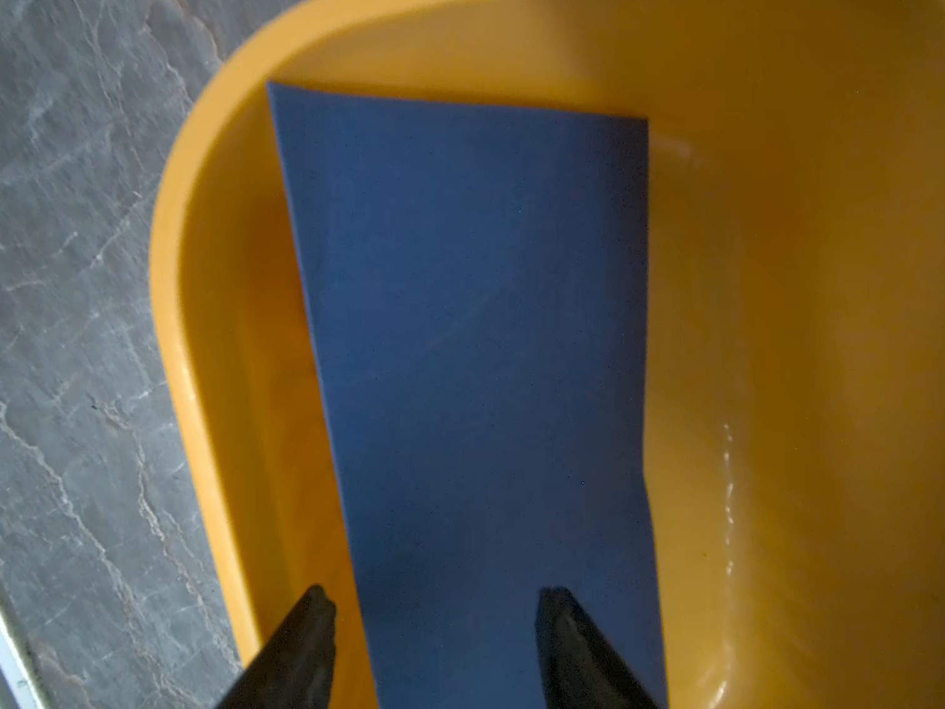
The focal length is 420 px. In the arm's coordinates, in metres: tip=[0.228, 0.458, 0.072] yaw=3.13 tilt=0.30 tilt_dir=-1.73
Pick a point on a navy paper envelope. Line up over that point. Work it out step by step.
Navy paper envelope: pixel (471, 217)
Going straight down, the gripper lands at: (441, 485)
Error right in the picture ≈ 0.005 m
Error up in the picture ≈ 0.081 m
Picture right, in the arm's axes = (cos(yaw), sin(yaw)) = (cos(3.13), sin(3.13)) = (-1.000, 0.012)
Picture up, in the arm's axes = (-sin(yaw), cos(yaw)) = (-0.012, -1.000)
Move = error right × picture right + error up × picture up = 0.005 × (-1.000, 0.012) + 0.081 × (-0.012, -1.000) = (-0.006, -0.081) m
Goal = tip + move = (0.228, 0.458) + (-0.006, -0.081) = (0.222, 0.377) m
Length of the move = √((-0.006)² + (-0.081)²) = 0.081 m
Already lined up (within 0.02 m)? 0.081 ≥ 0.02, so no
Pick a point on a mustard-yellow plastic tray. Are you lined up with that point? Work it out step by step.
Mustard-yellow plastic tray: pixel (879, 433)
Going straight down, the gripper lands at: (441, 485)
Error right in the picture ≈ 0.109 m
Error up in the picture ≈ 0.033 m
Picture right, in the arm's axes = (cos(yaw), sin(yaw)) = (cos(3.13), sin(3.13)) = (-1.000, 0.012)
Picture up, in the arm's axes = (-sin(yaw), cos(yaw)) = (-0.012, -1.000)
Move = error right × picture right + error up × picture up = 0.109 × (-1.000, 0.012) + 0.033 × (-0.012, -1.000) = (-0.109, -0.032) m
Goal = tip + move = (0.228, 0.458) + (-0.109, -0.032) = (0.119, 0.426) m
Length of the move = √((-0.109)² + (-0.032)²) = 0.114 m
Lined up (within 0.02 m)? 0.114 ≥ 0.02, so no
